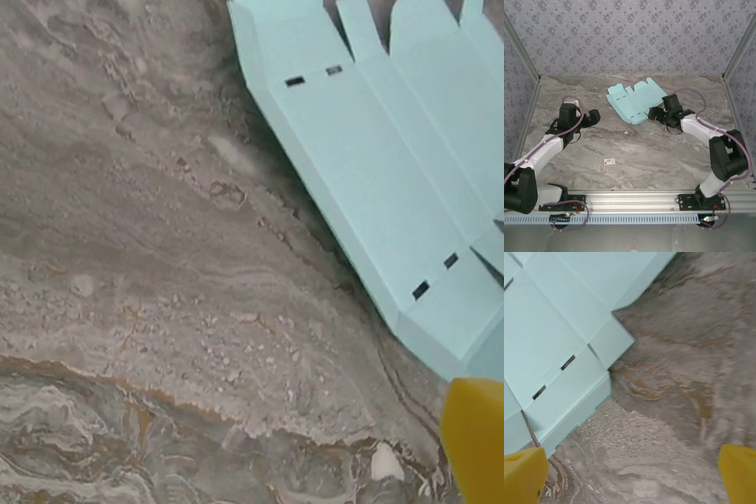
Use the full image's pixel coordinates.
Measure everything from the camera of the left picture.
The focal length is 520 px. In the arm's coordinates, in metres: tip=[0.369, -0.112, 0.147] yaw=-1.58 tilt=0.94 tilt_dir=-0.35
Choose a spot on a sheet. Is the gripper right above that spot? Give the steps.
Sheet: at (394, 147)
Spot straight below the gripper: (46, 426)
Offset right in the picture ~ 0.214 m
Offset up in the picture ~ 0.179 m
Picture right, in the arm's axes = (cos(yaw), sin(yaw)) = (cos(-1.58), sin(-1.58)) = (-0.009, -1.000)
Picture up, in the arm's axes = (-sin(yaw), cos(yaw)) = (1.000, -0.009)
Move = offset right * picture right + offset up * picture up = 0.214 * (-0.009, -1.000) + 0.179 * (1.000, -0.009) = (0.177, -0.216) m
New position = tip + move = (0.369, -0.112) + (0.177, -0.216) = (0.546, -0.328) m
Distance to move = sqrt(0.177**2 + (-0.216)**2) = 0.279 m
Lined up (within 0.02 m)? 0.279 >= 0.02, so no
